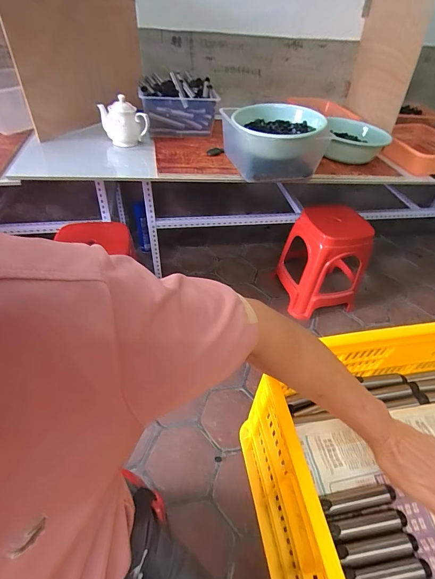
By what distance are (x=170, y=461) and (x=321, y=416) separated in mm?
675

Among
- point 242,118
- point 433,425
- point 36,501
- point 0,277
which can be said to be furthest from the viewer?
point 242,118

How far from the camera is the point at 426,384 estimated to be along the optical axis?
2.038 ft

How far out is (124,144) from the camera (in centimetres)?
118.9

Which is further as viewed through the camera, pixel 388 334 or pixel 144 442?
pixel 144 442

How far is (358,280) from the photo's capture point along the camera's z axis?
1.443 m

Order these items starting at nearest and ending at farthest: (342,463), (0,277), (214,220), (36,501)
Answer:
1. (0,277)
2. (36,501)
3. (342,463)
4. (214,220)

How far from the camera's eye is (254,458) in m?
0.626

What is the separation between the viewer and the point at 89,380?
190mm

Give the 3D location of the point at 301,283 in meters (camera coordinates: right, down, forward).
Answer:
(0.385, -0.028, 1.459)

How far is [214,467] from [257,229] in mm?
1255

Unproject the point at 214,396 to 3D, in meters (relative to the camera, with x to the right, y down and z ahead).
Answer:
(-0.013, 0.401, 1.194)

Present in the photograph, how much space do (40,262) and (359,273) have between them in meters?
1.436

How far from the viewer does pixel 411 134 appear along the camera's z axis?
1487mm

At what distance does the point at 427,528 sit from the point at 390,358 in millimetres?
248

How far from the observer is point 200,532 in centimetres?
90.4

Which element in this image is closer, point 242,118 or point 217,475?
point 217,475

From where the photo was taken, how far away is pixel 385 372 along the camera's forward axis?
0.625 meters

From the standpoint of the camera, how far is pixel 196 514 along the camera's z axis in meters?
0.932

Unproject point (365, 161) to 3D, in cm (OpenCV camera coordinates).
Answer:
(55.6, -48.2, 119.4)

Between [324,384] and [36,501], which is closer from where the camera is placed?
[36,501]

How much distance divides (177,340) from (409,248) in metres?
2.049

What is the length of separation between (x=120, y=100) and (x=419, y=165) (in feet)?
3.678
